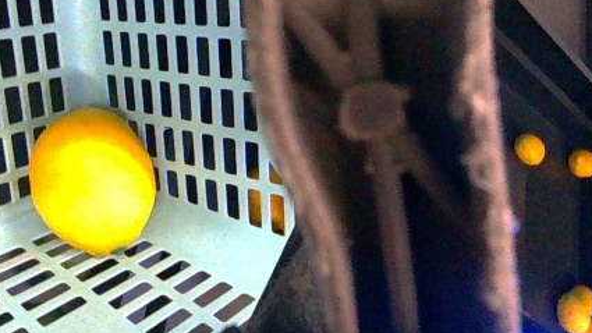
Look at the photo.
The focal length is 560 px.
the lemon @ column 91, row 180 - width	6.4 cm
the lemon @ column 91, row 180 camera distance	29.1 cm
